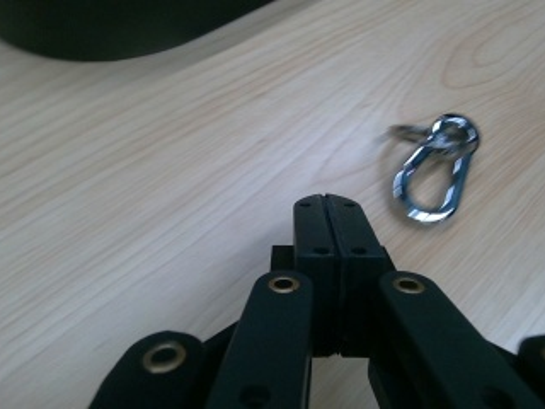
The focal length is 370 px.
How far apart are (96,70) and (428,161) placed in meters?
0.14

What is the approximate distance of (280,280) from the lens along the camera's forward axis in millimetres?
73

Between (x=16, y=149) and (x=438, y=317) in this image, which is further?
(x=16, y=149)

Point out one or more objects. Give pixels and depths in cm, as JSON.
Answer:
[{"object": "clip", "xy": [436, 167], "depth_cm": 13.4}]

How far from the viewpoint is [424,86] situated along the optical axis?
0.509 feet

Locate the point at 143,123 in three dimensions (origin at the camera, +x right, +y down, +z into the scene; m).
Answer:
(-0.050, -0.032, 0.147)

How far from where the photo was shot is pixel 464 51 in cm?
16.5

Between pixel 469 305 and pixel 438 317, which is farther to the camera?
pixel 469 305

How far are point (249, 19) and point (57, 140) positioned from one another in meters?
0.10

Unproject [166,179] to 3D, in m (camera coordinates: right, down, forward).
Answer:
(-0.038, -0.009, 0.135)

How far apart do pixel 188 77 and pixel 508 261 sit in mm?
141

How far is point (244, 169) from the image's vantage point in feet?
0.45

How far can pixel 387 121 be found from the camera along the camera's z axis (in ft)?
0.48

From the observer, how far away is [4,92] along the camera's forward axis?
0.514ft

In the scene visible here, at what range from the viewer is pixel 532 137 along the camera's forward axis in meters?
0.14

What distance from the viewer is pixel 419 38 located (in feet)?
0.56

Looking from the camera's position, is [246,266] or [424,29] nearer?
[246,266]
